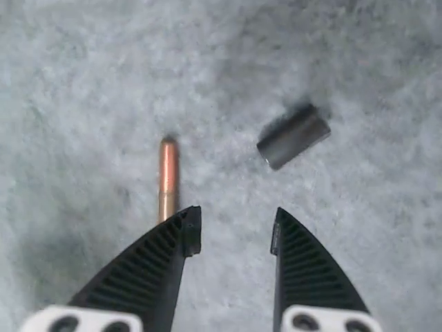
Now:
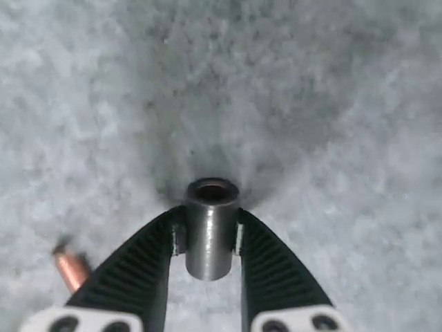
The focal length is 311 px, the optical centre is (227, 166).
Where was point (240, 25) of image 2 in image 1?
[353, 12]
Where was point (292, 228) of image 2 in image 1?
[335, 177]
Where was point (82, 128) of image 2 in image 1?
[222, 53]
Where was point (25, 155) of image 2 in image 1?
[174, 62]
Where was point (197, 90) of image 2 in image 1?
[309, 48]
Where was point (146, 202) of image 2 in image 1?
[239, 124]
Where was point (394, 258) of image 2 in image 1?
[402, 227]
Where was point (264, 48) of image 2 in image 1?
[362, 32]
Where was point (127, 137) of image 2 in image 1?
[248, 69]
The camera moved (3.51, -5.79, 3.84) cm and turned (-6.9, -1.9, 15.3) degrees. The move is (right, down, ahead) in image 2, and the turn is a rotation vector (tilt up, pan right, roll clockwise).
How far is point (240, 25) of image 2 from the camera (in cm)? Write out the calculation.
In image 1: (353, 12)
Lens distortion: small
Corrected for the turn = (353, 12) rotated by (6.9, 1.9, -15.3) degrees = (321, -73)
Disparity in y = -73 - 25 = -98 px
Pixels from centre = -73 - 166 = -239 px
Depth = (focal length × move down - pixels from centre × move ahead) / disparity = (311 × (-5.79) - (-239) × 3.84) / (-98) = (-1800.69 - (-917.76)) / (-98) = -882.93 / (-98) = 9.0 cm
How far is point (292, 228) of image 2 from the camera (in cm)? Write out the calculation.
In image 1: (335, 177)
Lens distortion: small
Corrected for the turn = (335, 177) rotated by (6.9, 1.9, -15.3) degrees = (342, 109)
Disparity in y = 109 - 228 = -119 px
Pixels from centre = 109 - 166 = -57 px
Depth = (focal length × move down - pixels from centre × move ahead) / disparity = (311 × (-5.79) - (-57) × 3.84) / (-119) = (-1800.69 - (-218.88)) / (-119) = -1581.81 / (-119) = 13.3 cm
